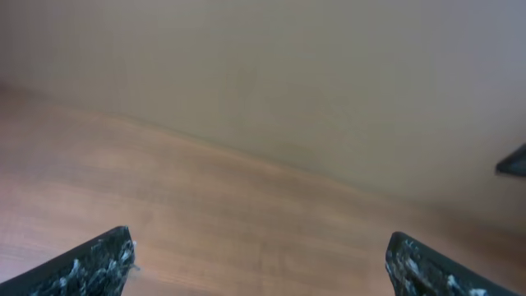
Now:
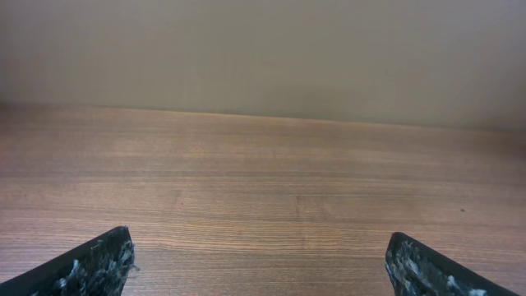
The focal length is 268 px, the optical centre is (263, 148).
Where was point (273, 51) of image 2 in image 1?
[267, 99]
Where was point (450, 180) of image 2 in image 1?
hidden
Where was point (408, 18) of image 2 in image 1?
[389, 99]
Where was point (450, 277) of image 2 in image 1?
on the gripper
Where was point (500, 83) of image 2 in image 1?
[455, 170]
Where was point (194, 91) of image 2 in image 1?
[185, 117]
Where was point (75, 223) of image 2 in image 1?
[41, 232]
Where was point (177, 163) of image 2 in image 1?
[154, 186]
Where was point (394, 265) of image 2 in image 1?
on the gripper
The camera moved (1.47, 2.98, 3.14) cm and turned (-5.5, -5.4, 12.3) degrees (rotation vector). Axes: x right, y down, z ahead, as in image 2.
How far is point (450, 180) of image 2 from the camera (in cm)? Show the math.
Same point in image 1: hidden, so can't triangulate
Depth ≈ 45.4 cm
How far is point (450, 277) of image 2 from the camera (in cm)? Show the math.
Same point in image 1: it moves with the camera, so can't triangulate
Depth ≈ 6.5 cm
